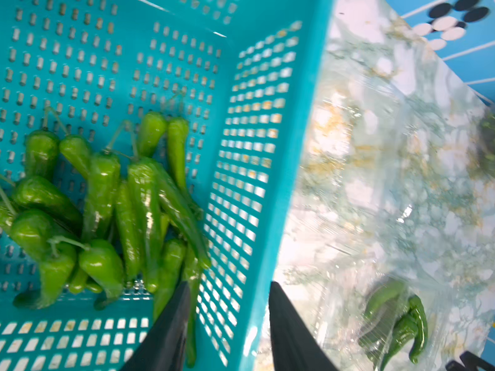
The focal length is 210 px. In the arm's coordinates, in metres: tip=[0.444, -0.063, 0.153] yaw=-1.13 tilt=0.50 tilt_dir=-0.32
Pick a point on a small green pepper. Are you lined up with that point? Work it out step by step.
Small green pepper: at (174, 247)
Going straight down, the gripper lands at: (184, 224)
Offset right in the image ≈ -0.008 m
Offset up in the image ≈ -0.023 m
Image right, in the arm's axes = (cos(yaw), sin(yaw)) = (cos(-1.13), sin(-1.13)) = (0.427, -0.904)
Image up, in the arm's axes = (-sin(yaw), cos(yaw)) = (0.904, 0.427)
Move = offset right · image right + offset up · image up = -0.008 · (0.427, -0.904) + (-0.023) · (0.904, 0.427) = (-0.024, -0.003) m
Target = tip + move = (0.444, -0.063) + (-0.024, -0.003) = (0.420, -0.066) m
Length of the move = √((-0.024)² + (-0.003)²) = 0.024 m
Lined up (within 0.02 m)? 0.024 ≥ 0.02, so no
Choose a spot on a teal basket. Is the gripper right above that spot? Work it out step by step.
Teal basket: at (98, 58)
Going straight down, the gripper lands at: (184, 224)
Offset right in the image ≈ -0.068 m
Offset up in the image ≈ 0.137 m
Image right, in the arm's axes = (cos(yaw), sin(yaw)) = (cos(-1.13), sin(-1.13)) = (0.427, -0.904)
Image up, in the arm's axes = (-sin(yaw), cos(yaw)) = (0.904, 0.427)
Move = offset right · image right + offset up · image up = -0.068 · (0.427, -0.904) + 0.137 · (0.904, 0.427) = (0.095, 0.120) m
Target = tip + move = (0.444, -0.063) + (0.095, 0.120) = (0.539, 0.057) m
Length of the move = √(0.095² + 0.120²) = 0.153 m
Lined up (within 0.02 m)? 0.153 ≥ 0.02, so no
